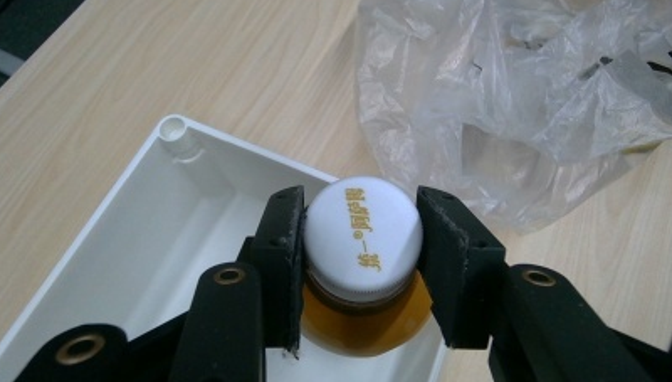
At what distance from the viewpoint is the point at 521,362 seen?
0.07 metres

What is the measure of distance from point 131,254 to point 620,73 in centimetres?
30.2

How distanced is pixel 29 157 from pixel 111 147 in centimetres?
7.4

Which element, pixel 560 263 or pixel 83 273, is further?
pixel 560 263

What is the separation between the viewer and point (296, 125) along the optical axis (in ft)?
1.03

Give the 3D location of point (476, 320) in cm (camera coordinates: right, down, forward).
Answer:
(3.0, 2.7, 7.7)

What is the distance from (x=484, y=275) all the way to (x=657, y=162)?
309 millimetres

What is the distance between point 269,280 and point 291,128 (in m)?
0.25

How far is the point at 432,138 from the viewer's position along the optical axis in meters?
0.24

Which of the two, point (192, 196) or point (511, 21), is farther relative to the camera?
point (511, 21)

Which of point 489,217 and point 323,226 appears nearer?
point 323,226

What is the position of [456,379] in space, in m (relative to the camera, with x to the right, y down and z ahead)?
(0.077, 0.122, 0.235)

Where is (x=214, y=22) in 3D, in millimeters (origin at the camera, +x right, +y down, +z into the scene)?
(-123, -169, 364)

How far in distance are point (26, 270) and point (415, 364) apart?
298mm

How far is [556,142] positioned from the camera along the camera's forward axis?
0.20m

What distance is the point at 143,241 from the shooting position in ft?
0.79

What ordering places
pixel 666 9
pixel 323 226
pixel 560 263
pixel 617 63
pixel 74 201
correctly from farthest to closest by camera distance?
pixel 666 9 > pixel 74 201 > pixel 560 263 > pixel 617 63 > pixel 323 226

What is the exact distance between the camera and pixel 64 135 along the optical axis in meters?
0.32

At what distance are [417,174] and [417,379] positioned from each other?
0.12 metres

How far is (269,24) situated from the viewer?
0.36m

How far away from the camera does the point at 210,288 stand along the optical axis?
0.07 metres

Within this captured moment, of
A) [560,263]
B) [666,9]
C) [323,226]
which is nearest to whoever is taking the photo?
[323,226]

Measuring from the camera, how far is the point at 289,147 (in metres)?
0.31
